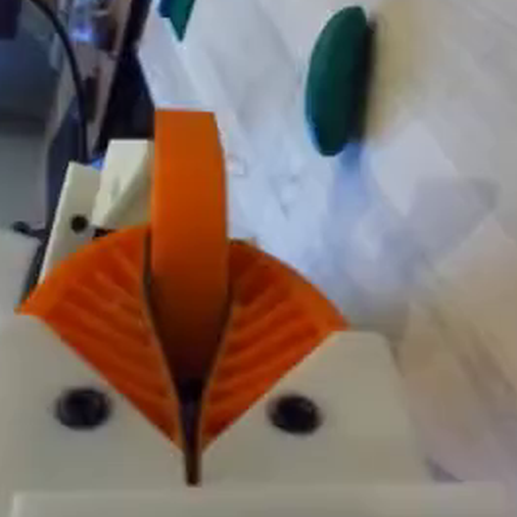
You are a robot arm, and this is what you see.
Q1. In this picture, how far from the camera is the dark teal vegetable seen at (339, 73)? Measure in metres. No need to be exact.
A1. 0.44 metres

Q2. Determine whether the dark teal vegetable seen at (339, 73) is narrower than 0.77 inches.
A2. no

